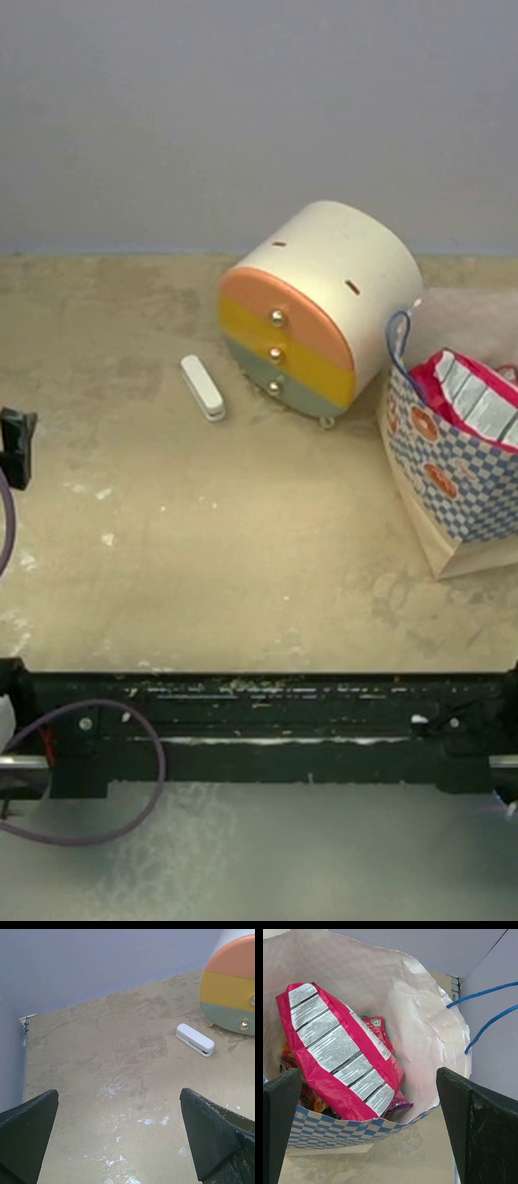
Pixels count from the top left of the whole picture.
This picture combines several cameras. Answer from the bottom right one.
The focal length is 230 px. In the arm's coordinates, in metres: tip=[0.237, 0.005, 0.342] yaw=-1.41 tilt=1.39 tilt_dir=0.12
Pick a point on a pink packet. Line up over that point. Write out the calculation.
Pink packet: pixel (337, 1050)
Spot straight below the gripper: (347, 1115)
Error right in the picture ≈ -0.016 m
Error up in the picture ≈ 0.087 m
Picture right, in the arm's axes = (cos(yaw), sin(yaw)) = (cos(-1.41), sin(-1.41)) = (0.160, -0.987)
Picture up, in the arm's axes = (-sin(yaw), cos(yaw)) = (0.987, 0.160)
Move = error right × picture right + error up × picture up = -0.016 × (0.160, -0.987) + 0.087 × (0.987, 0.160) = (0.083, 0.030) m
New position = tip + move = (0.237, 0.005) + (0.083, 0.030) = (0.320, 0.035) m
Length of the move = √(0.083² + 0.030²) = 0.088 m
Lined up already (within 0.02 m)? 0.088 ≥ 0.02, so no
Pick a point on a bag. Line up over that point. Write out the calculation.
Bag: pixel (424, 1015)
Spot straight below the gripper: (347, 1115)
Error right in the picture ≈ 0.113 m
Error up in the picture ≈ 0.153 m
Picture right, in the arm's axes = (cos(yaw), sin(yaw)) = (cos(-1.41), sin(-1.41)) = (0.160, -0.987)
Picture up, in the arm's axes = (-sin(yaw), cos(yaw)) = (0.987, 0.160)
Move = error right × picture right + error up × picture up = 0.113 × (0.160, -0.987) + 0.153 × (0.987, 0.160) = (0.169, -0.087) m
New position = tip + move = (0.237, 0.005) + (0.169, -0.087) = (0.406, -0.082) m
Length of the move = √(0.169² + (-0.087)²) = 0.190 m
Lined up already (within 0.02 m)? 0.190 ≥ 0.02, so no
